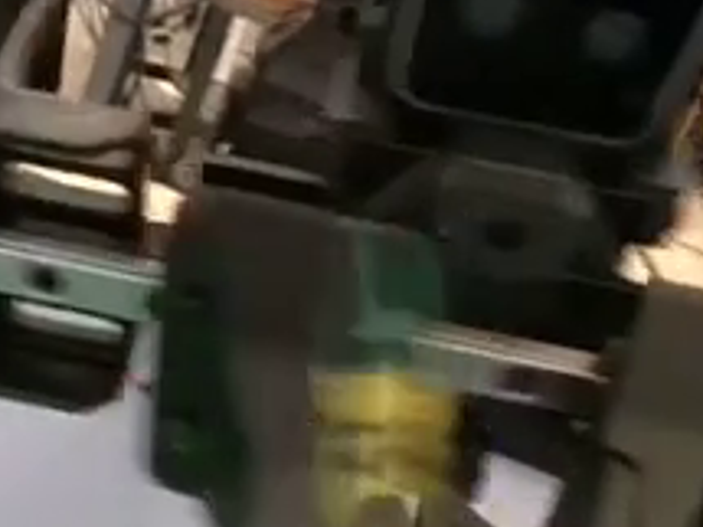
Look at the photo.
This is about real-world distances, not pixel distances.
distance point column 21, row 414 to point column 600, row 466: 34.4 cm
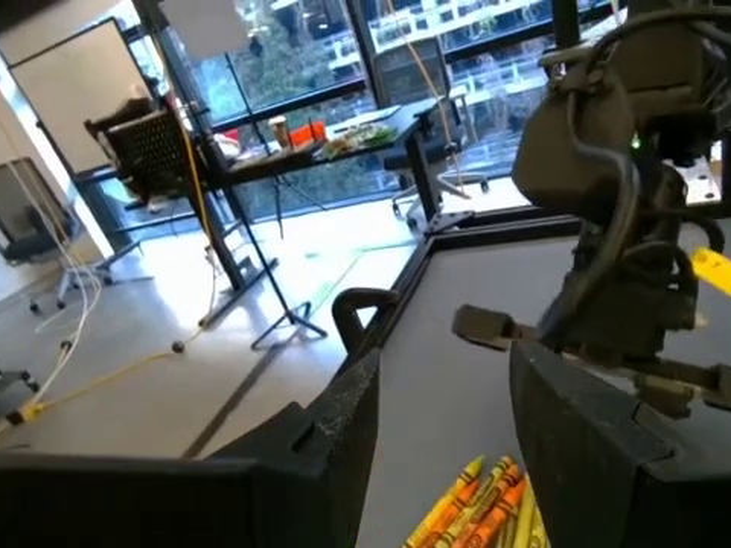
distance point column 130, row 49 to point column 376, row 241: 216.4 cm
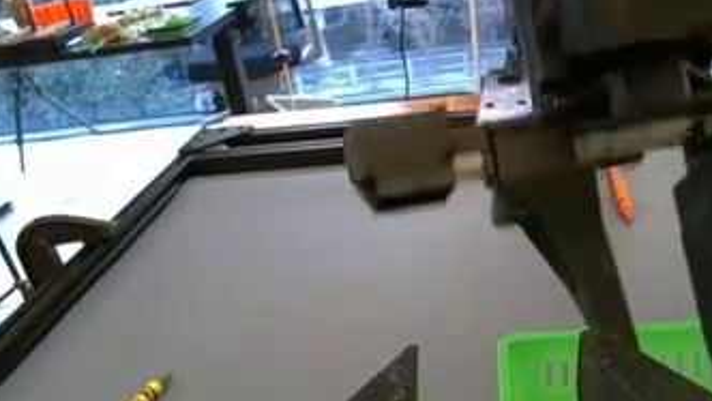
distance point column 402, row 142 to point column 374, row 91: 320.9 cm
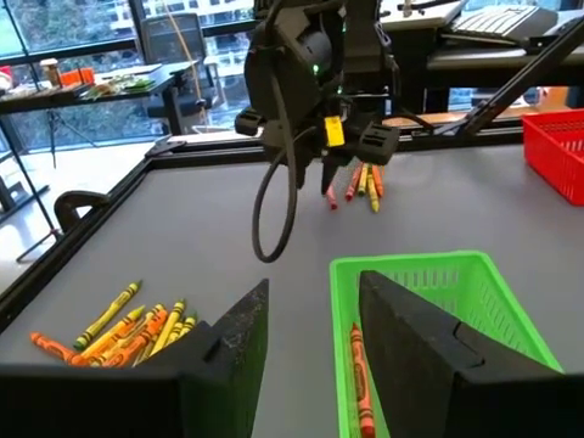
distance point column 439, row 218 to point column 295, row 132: 20.0 cm
